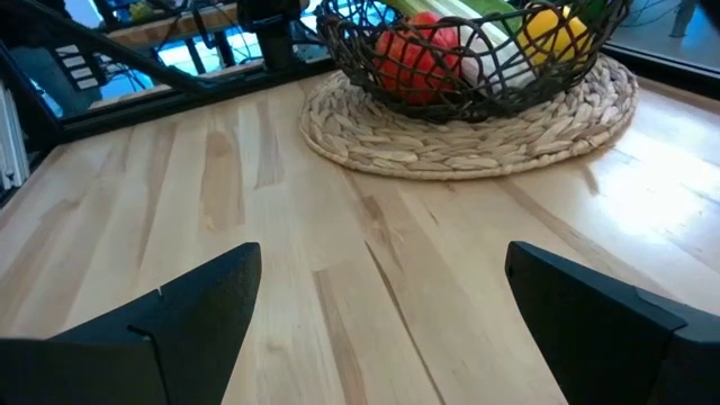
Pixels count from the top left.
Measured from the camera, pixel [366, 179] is 33.3 centimetres away.
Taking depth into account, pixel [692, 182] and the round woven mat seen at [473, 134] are 16.6 centimetres apart.
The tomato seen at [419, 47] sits 30.8 centimetres from the camera.
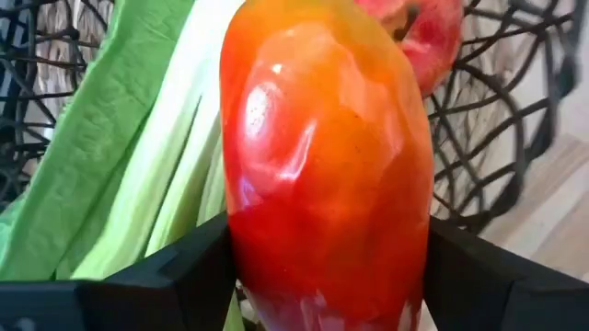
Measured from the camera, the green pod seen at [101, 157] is 14.4 centimetres away.
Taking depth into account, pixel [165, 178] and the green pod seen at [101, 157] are 3.5 centimetres apart.
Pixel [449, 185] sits 22.8 centimetres from the camera.
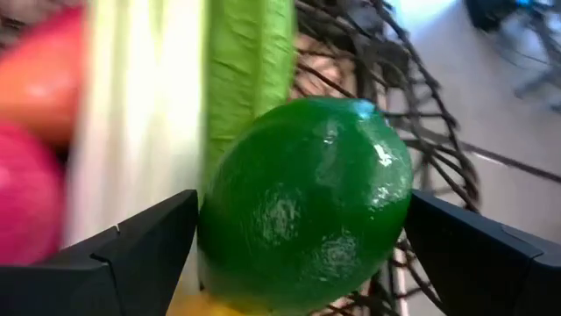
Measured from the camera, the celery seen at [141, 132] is 10.9 centimetres away.
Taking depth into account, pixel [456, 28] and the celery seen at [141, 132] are 277.5 centimetres apart.
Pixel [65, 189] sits 11.5 centimetres from the camera.
